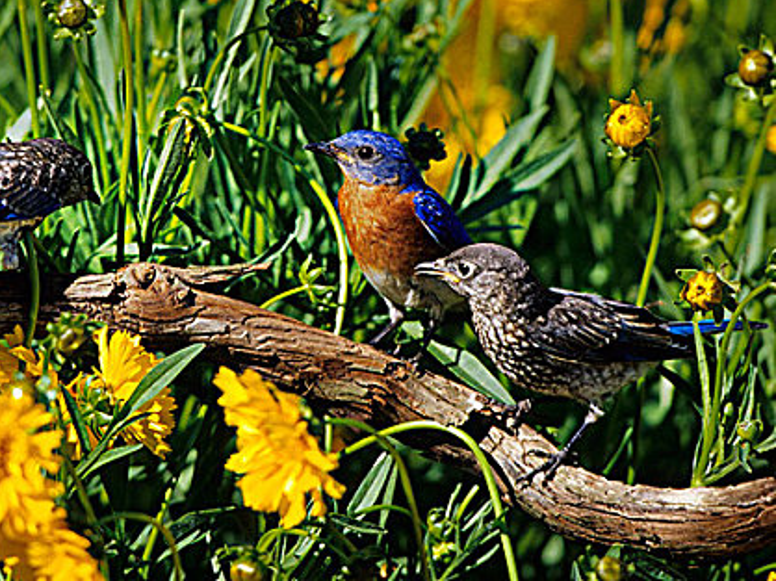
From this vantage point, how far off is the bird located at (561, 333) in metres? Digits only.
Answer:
0.707
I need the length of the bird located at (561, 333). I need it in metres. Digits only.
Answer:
0.146
